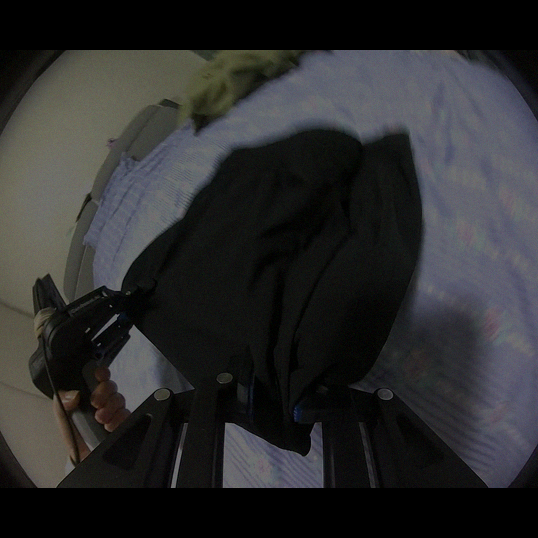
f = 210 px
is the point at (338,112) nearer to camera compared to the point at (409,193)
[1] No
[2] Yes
1
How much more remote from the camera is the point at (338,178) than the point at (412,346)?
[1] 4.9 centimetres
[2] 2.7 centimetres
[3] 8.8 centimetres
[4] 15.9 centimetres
1
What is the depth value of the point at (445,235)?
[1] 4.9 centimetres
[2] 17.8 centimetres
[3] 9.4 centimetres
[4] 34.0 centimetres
3
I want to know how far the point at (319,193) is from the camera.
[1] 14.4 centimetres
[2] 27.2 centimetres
1
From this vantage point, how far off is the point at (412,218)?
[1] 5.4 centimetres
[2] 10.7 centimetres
2
